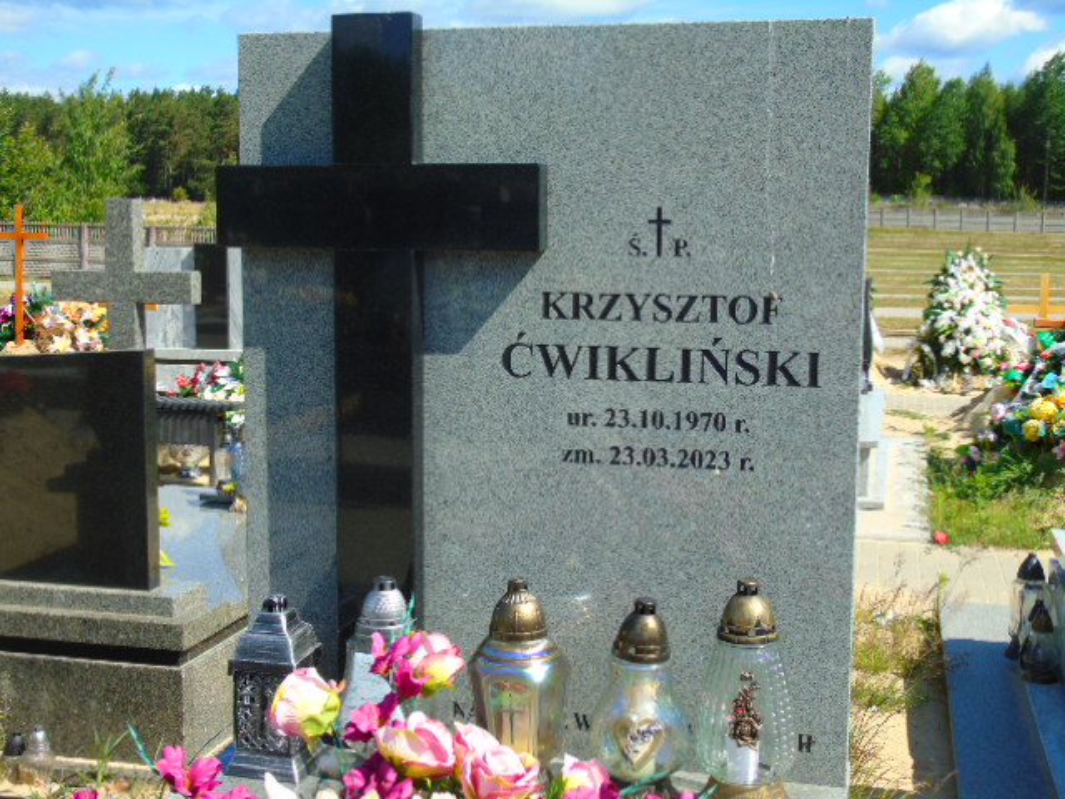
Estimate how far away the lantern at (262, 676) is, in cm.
206.7
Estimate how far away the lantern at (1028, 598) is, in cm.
375.0
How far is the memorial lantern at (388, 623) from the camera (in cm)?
205.0
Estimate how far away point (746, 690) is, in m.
1.877
